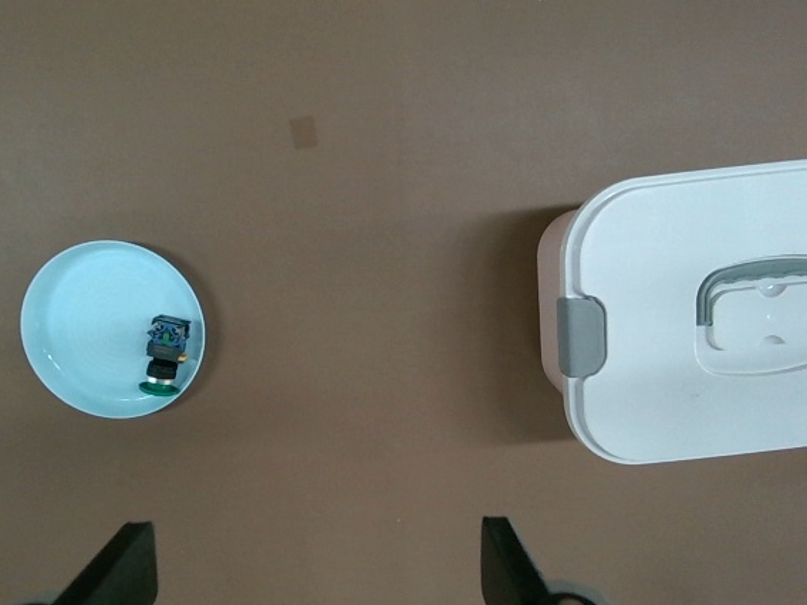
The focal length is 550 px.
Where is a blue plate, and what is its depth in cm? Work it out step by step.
Pixel: (91, 303)
Edge pixels: (113, 242), (113, 418)
Apparent size = 418 - 242 = 176 px
Real size ~ 18.3 cm
Depth = focal length * real size / apparent size = 550 * 18.3 / 176 = 57.2 cm
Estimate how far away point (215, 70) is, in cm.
53.1
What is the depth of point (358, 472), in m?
0.613
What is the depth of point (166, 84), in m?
0.532
